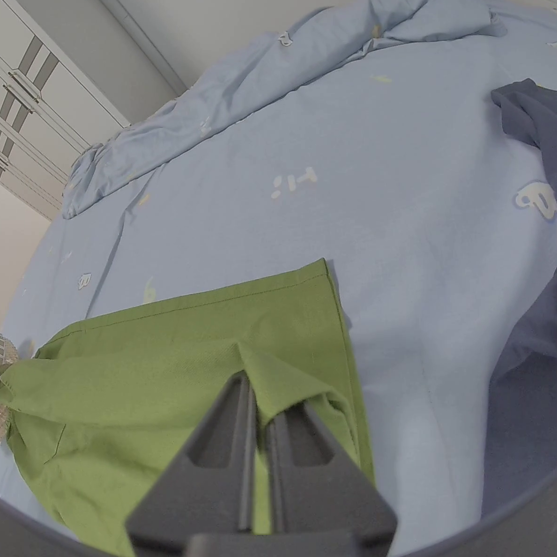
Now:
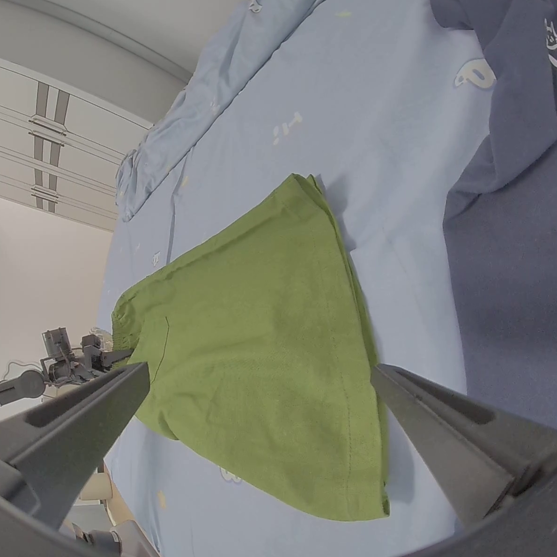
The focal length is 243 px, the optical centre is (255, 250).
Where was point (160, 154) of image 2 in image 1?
[127, 158]
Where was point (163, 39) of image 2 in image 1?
[173, 43]
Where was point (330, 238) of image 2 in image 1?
[343, 361]
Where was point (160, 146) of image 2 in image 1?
[130, 150]
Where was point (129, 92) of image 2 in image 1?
[119, 82]
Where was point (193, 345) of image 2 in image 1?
[109, 430]
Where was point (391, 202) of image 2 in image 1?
[434, 334]
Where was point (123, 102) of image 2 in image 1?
[108, 91]
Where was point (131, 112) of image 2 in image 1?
[113, 104]
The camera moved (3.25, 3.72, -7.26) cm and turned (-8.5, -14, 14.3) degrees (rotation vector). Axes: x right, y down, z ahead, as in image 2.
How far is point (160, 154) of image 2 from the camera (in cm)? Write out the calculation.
Same point in image 1: (127, 158)
Lens distortion: too large to triangulate
Depth by eye ≈ 68.4 cm
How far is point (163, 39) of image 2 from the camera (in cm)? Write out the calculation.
Same point in image 1: (173, 43)
Lens distortion: too large to triangulate
Depth by eye ≈ 107.9 cm
